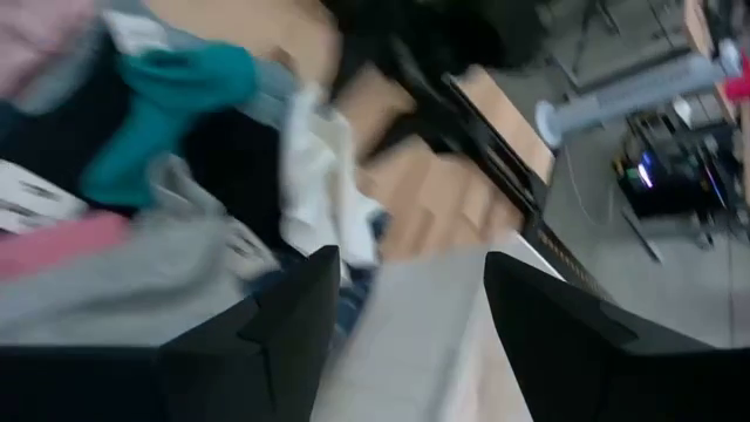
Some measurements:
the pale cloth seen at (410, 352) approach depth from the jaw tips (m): 0.15
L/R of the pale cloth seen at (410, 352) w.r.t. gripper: right
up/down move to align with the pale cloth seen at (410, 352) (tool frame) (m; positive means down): 0.16
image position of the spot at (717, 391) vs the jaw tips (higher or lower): lower
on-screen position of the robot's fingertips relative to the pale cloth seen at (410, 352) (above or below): above
